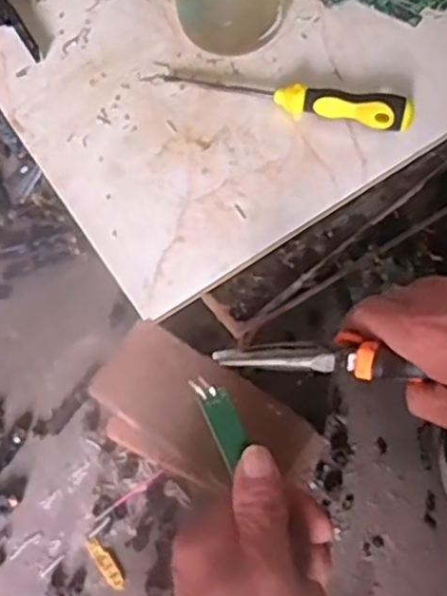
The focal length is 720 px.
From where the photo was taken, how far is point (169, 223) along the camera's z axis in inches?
16.76

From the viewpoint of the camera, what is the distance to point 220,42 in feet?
1.531

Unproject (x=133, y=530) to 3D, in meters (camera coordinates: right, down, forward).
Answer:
(-0.095, 0.244, 0.779)

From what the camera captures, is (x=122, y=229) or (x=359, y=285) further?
(x=359, y=285)

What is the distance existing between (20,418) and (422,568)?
1.495 ft

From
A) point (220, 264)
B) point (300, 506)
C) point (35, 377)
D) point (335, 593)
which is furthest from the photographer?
point (35, 377)

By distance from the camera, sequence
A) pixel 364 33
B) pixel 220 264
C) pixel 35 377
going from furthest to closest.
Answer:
1. pixel 35 377
2. pixel 364 33
3. pixel 220 264

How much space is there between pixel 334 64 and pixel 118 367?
1.358ft

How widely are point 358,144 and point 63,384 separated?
1.702 ft

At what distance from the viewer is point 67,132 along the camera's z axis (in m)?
0.450

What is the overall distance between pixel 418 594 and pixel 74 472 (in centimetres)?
37.7

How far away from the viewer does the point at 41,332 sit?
87.0cm

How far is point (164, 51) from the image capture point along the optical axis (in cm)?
47.5

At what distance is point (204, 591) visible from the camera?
0.306 m

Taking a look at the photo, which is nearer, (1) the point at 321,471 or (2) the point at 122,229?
(2) the point at 122,229

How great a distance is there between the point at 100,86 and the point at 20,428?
0.471m

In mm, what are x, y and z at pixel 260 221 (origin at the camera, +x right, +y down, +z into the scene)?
(22, -46, 425)

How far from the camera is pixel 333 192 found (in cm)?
43.3

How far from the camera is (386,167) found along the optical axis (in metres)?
0.443

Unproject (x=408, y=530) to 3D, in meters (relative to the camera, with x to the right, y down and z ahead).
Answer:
(0.192, 0.240, 0.772)

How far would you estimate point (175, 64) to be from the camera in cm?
47.1

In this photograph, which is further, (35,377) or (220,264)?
(35,377)

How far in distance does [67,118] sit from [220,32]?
0.115m
